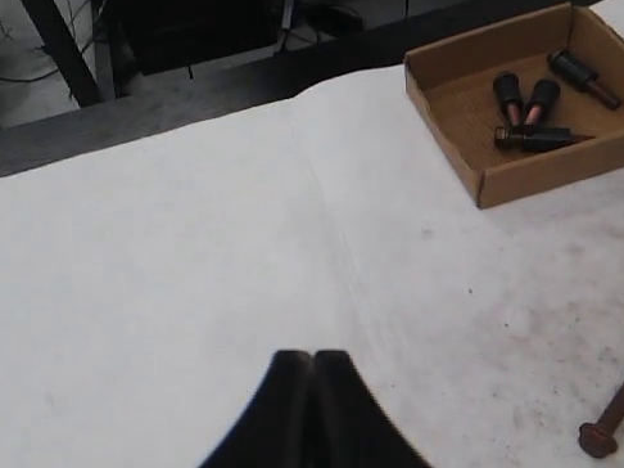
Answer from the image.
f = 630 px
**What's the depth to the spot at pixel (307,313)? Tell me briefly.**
Somewhere near 43.3 cm.

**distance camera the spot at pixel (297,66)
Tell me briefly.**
It's roughly 60.7 cm from the lens.

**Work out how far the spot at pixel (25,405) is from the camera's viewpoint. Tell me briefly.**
It's roughly 41.8 cm from the lens.

